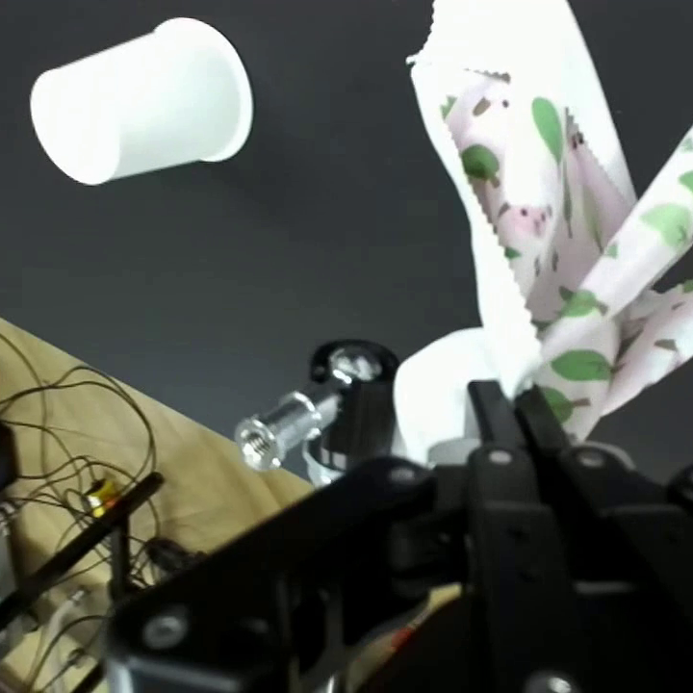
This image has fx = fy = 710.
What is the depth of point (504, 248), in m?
0.176
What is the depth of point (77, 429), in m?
2.179
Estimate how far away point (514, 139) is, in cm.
18.1
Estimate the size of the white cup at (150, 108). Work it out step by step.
Actual span ≈ 13.2 cm
Edge pixels: (47, 152), (244, 70)
Span in the image = √((244 - 47)² + (152 - 70)²) = 213 px
